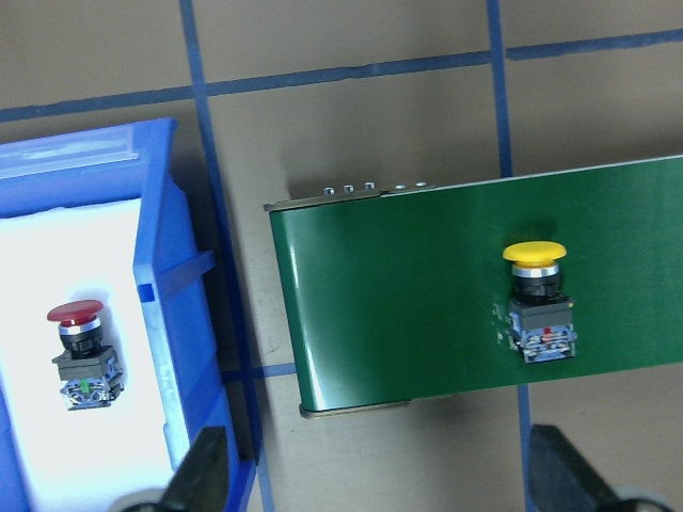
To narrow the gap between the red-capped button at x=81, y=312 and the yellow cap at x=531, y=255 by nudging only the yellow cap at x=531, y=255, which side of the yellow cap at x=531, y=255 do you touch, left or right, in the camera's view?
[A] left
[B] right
[B]
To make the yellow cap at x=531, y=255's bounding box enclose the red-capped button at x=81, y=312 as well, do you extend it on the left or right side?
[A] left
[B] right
[A]
